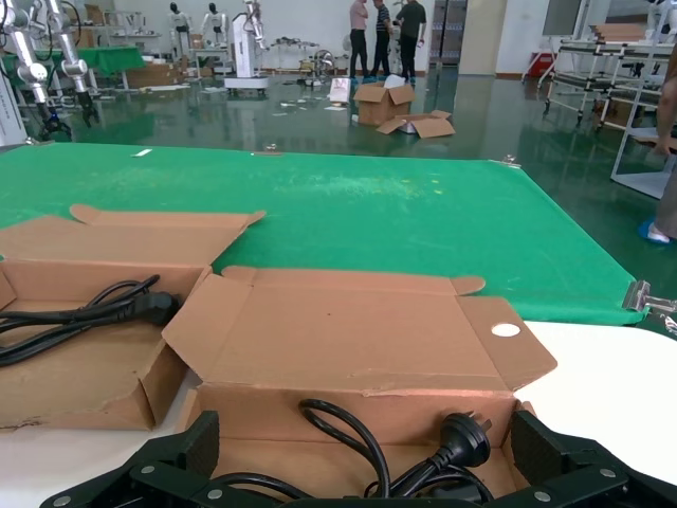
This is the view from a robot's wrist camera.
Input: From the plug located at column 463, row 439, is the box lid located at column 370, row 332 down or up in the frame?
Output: up
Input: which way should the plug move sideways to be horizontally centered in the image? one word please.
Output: left
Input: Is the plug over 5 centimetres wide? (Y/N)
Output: N
